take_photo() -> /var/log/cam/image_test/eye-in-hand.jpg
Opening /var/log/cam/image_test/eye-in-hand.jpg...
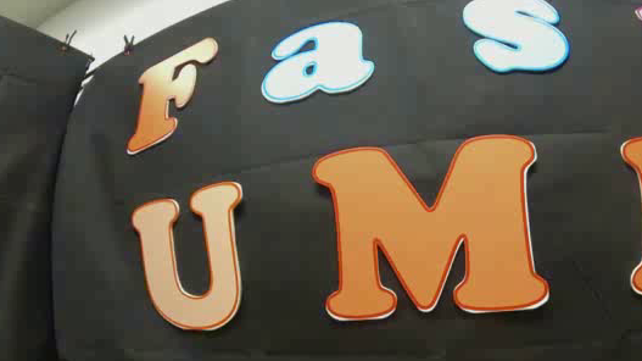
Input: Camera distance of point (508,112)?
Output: roughly 45.3 cm
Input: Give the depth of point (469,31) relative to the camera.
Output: roughly 50.4 cm
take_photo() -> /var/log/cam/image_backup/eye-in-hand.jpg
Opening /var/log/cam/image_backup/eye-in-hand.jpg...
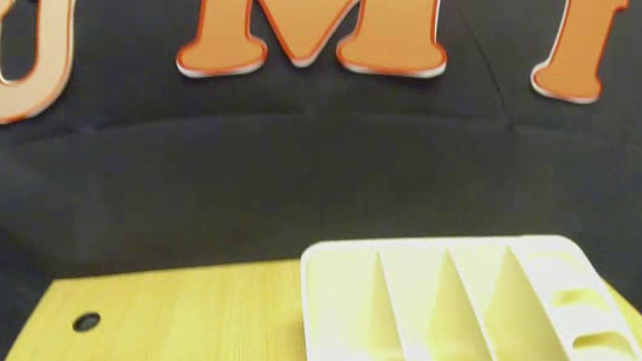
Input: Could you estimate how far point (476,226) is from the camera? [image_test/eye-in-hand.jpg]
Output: roughly 43.2 cm
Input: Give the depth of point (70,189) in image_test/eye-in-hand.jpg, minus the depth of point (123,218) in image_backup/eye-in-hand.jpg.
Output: 10.0 cm
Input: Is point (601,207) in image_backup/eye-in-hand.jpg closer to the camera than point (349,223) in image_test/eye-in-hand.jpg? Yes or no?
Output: no
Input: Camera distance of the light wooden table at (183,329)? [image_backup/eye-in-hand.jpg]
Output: roughly 54.4 cm
